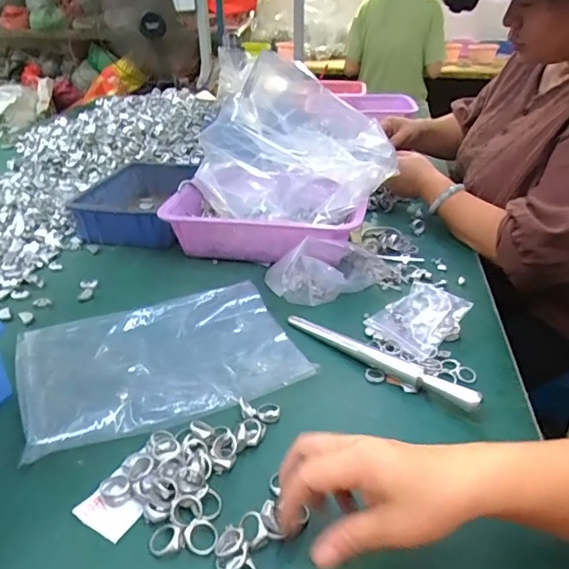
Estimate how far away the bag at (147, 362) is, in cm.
54.3
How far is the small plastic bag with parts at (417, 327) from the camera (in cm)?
58.2
